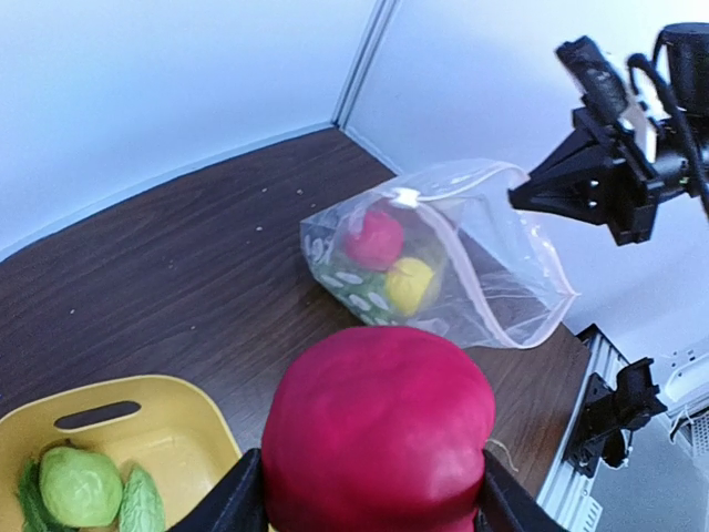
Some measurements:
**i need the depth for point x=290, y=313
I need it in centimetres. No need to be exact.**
45 centimetres

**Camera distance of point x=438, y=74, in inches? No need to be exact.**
25 inches

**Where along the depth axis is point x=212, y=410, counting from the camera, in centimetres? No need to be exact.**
25 centimetres

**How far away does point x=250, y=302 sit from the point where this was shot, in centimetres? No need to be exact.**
44 centimetres

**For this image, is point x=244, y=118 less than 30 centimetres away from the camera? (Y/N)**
N

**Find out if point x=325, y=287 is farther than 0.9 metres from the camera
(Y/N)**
N

